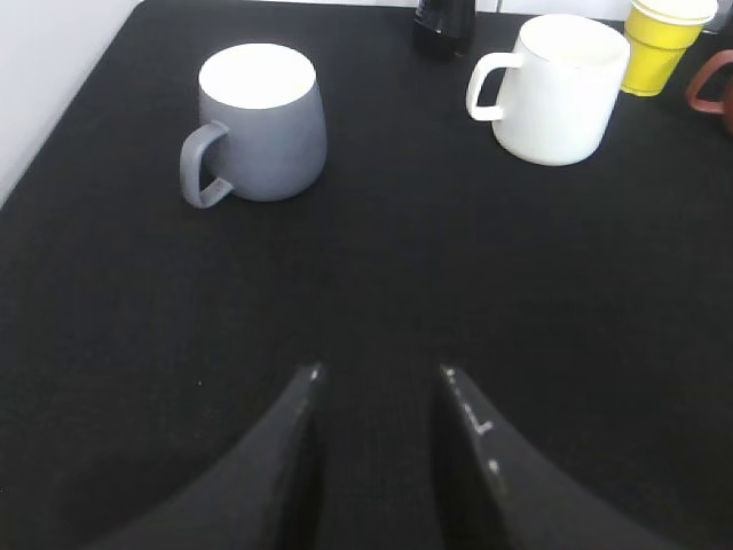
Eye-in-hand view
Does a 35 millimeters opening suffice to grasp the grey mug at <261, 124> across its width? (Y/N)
N.

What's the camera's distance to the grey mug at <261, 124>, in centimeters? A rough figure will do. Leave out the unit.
36

